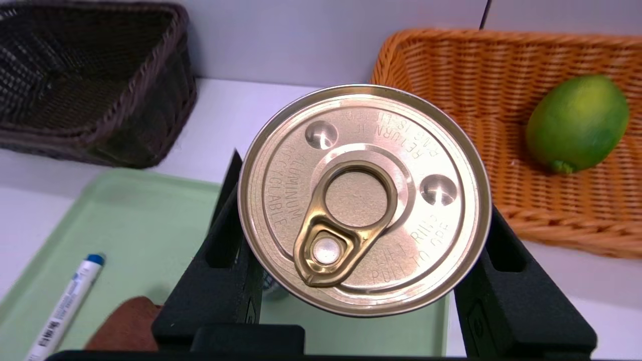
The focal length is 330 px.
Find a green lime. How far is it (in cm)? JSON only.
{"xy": [577, 123], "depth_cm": 25.0}
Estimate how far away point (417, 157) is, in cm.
9.0
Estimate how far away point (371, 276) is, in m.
0.079
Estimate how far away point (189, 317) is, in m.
0.071
